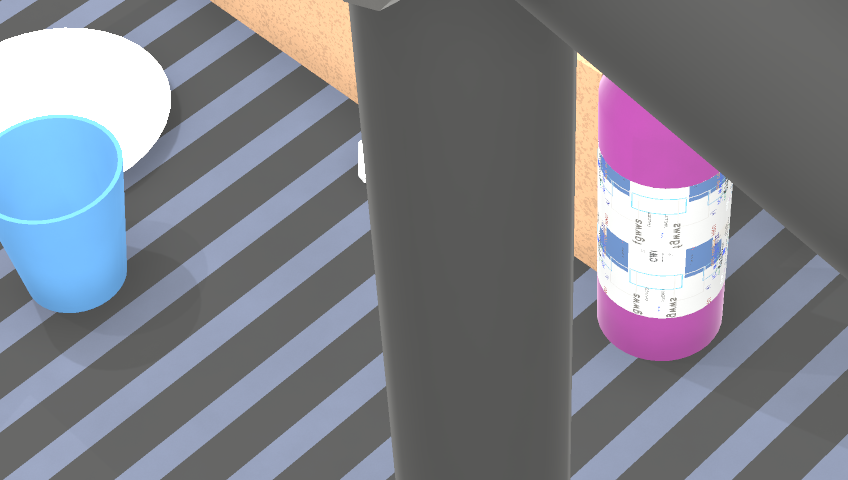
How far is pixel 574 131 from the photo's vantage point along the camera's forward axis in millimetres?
639

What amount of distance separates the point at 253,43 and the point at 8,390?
327mm

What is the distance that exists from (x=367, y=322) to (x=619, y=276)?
16.8 cm

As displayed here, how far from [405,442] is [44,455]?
20.33 inches

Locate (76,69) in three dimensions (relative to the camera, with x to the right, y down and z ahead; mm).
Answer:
(-240, -118, 1414)

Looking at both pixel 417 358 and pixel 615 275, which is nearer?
pixel 417 358

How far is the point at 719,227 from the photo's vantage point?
1154 mm

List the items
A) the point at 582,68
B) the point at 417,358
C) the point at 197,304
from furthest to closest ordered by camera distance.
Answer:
the point at 197,304 > the point at 582,68 > the point at 417,358

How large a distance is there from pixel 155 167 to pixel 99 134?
111 millimetres

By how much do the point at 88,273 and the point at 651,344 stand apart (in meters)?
0.34

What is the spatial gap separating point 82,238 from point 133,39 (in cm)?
26.5

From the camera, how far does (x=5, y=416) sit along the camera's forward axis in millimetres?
1223

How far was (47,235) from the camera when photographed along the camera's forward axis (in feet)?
3.95

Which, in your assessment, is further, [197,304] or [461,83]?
[197,304]

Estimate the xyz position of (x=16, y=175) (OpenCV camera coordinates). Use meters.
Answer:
(-0.252, -0.040, 1.264)

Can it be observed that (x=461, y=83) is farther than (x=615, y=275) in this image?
No

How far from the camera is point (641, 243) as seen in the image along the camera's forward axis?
1148mm

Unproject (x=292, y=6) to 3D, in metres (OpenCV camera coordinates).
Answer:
(-0.088, -0.157, 1.374)

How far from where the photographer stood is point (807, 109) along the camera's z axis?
463 mm

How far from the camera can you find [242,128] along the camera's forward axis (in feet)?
4.51

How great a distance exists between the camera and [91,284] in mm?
1255

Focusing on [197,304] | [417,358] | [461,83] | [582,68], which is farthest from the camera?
[197,304]

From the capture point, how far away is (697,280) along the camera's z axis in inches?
46.19
